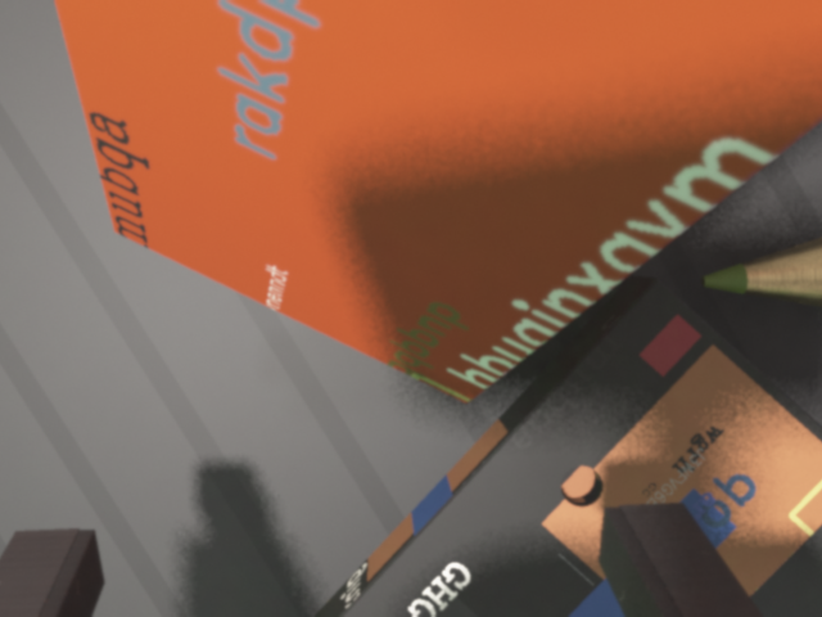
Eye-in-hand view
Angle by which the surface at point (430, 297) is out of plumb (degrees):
27°
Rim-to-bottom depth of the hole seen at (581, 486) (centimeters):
0.6 cm
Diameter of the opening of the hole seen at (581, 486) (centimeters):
0.8 cm
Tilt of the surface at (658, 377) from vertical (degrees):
90°
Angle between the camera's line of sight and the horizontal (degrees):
86°
